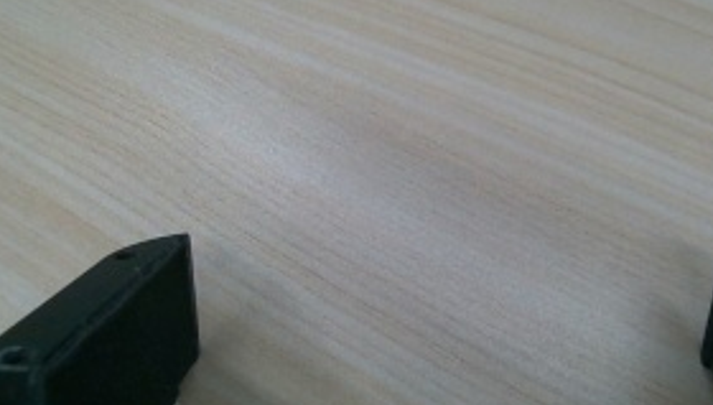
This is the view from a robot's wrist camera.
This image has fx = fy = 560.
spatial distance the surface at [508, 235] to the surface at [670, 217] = 1.3 in.
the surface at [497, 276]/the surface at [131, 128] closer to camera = The surface at [497, 276].
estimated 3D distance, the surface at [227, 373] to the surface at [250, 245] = 1.0 in.
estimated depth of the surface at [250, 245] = 4.4 in.
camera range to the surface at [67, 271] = 4.4 in.
